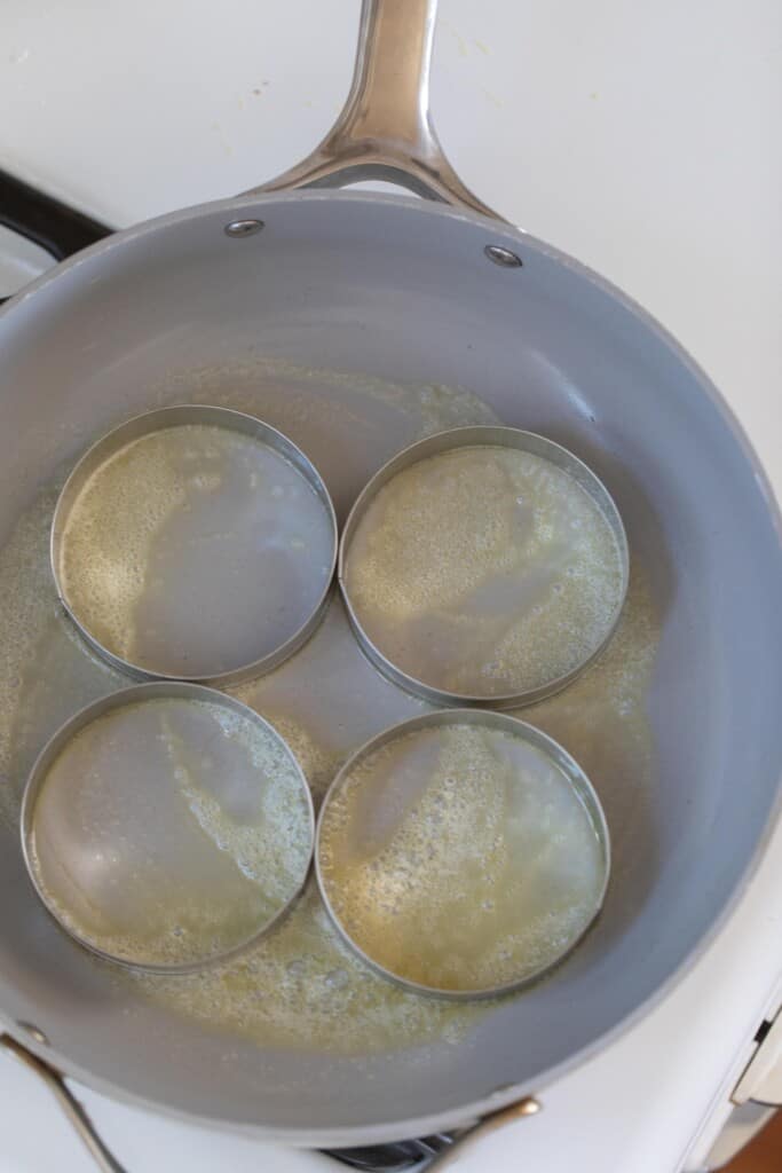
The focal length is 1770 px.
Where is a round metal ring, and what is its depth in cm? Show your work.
Location: (411, 861)
Opposite edges: (315, 847), (608, 861)
Size in pixels = sqrt((608 - 315)^2 + (861 - 847)^2) = 293 px
Actual size: about 9.6 cm
Depth = focal length * actual size / size in pixels = 1770 * 9.6 / 293 = 58.0 cm
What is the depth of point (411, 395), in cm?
63.7
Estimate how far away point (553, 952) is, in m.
0.57
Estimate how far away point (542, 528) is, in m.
0.62
